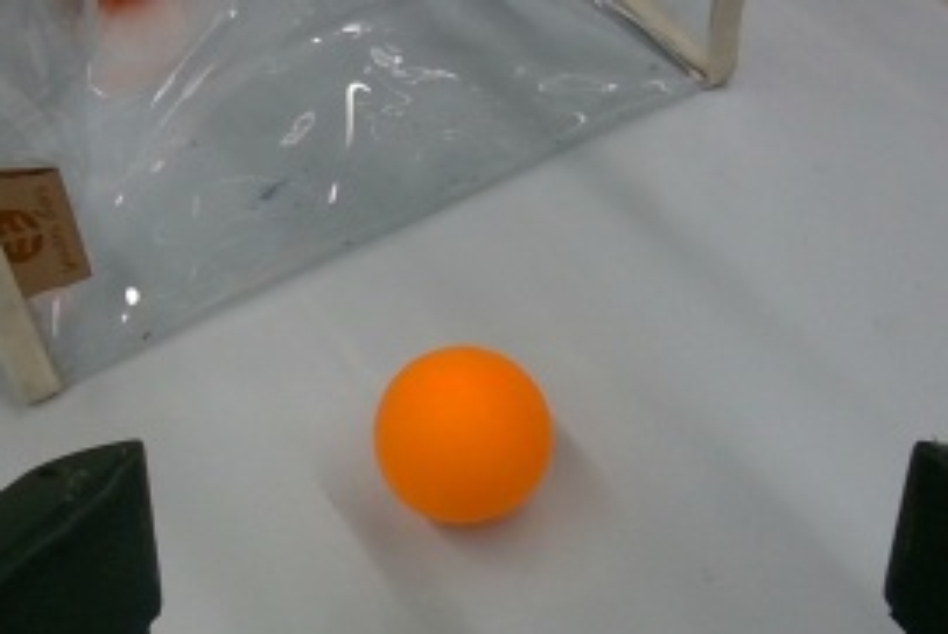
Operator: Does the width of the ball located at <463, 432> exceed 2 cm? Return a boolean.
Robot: true
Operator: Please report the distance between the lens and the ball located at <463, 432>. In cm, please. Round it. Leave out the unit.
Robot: 16
